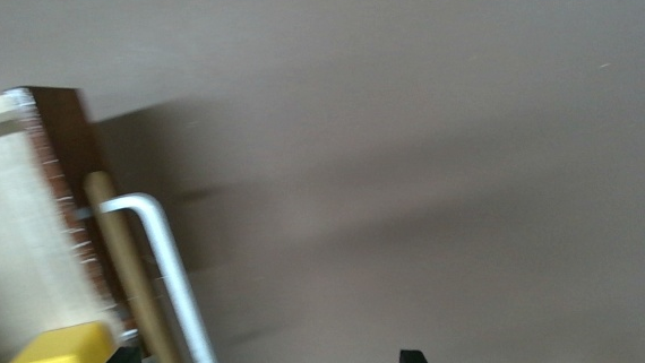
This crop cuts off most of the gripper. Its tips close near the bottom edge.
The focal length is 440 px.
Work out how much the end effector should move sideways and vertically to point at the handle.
96 millimeters to the left / 42 millimeters up.
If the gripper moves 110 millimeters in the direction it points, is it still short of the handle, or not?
Yes.
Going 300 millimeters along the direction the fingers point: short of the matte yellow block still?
No.
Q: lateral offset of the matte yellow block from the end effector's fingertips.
165 millimeters to the left.
